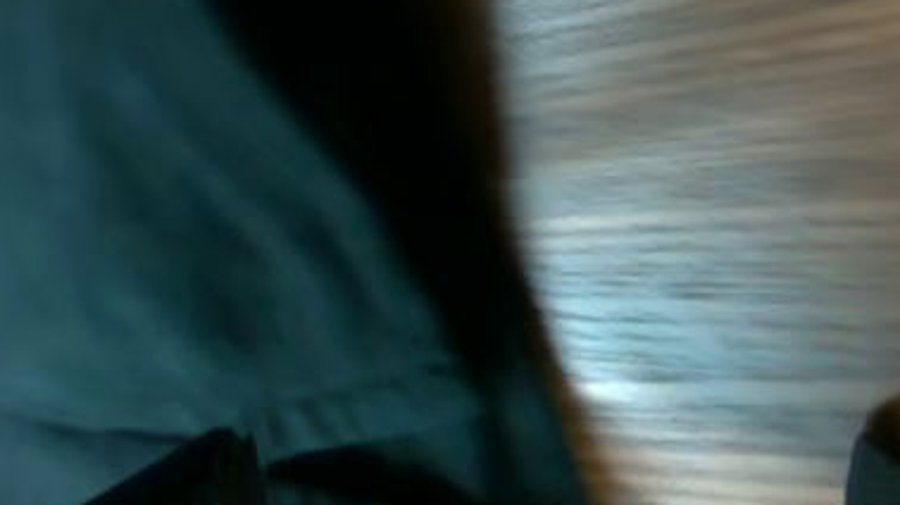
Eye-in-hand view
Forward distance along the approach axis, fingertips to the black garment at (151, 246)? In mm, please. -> About 41 mm.
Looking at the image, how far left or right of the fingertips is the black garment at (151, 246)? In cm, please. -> 6.8 cm left or so.
